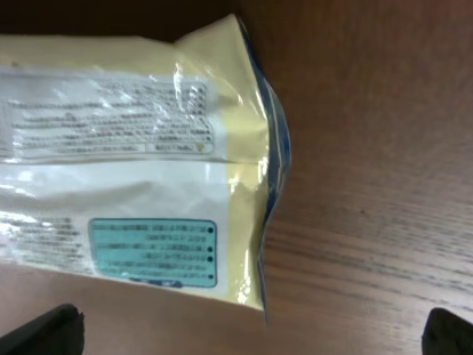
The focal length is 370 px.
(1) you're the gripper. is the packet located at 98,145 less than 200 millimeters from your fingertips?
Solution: yes
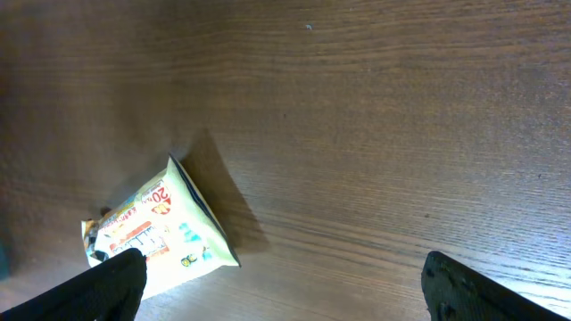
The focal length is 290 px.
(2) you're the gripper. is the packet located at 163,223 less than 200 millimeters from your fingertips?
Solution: no
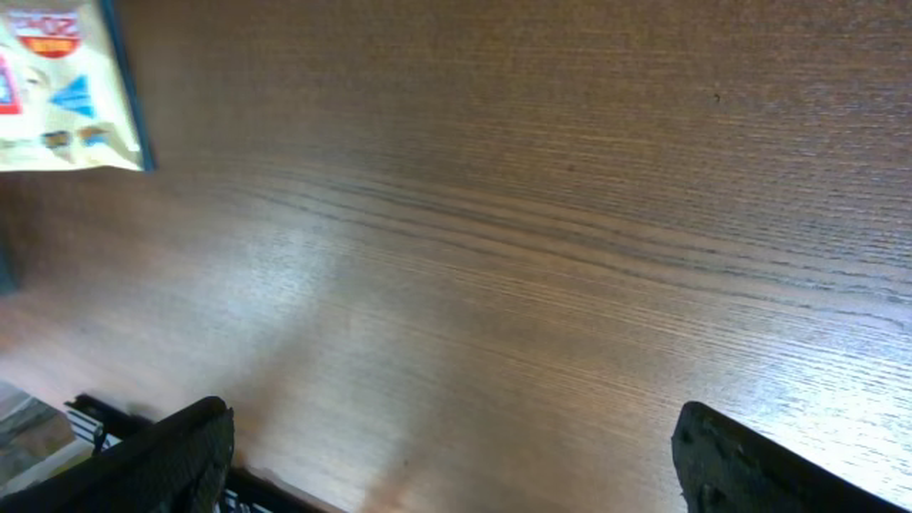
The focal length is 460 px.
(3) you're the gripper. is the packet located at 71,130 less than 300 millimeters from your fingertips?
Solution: no
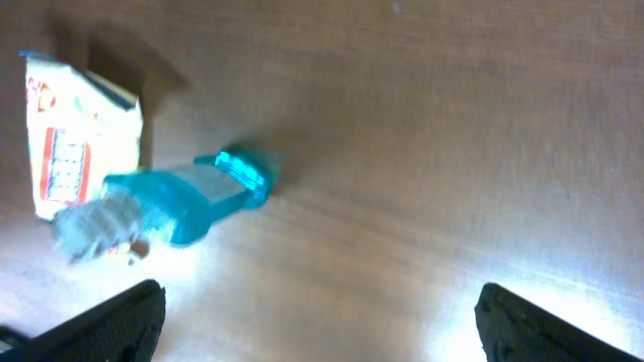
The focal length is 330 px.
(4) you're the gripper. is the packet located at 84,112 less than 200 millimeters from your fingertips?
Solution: no
